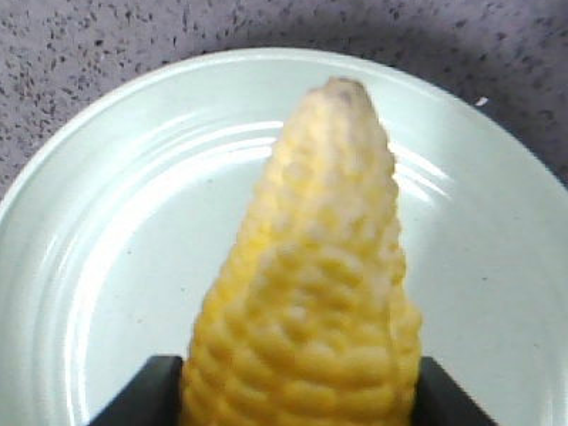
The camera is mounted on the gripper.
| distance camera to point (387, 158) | 10.7 centimeters |
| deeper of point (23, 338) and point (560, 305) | point (23, 338) |
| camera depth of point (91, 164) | 20.8 centimeters |
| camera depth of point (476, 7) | 19.6 centimeters |
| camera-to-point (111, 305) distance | 21.7 centimeters |
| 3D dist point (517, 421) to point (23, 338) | 14.6 centimeters |
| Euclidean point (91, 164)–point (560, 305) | 13.5 centimeters |
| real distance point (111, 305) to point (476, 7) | 13.8 centimeters |
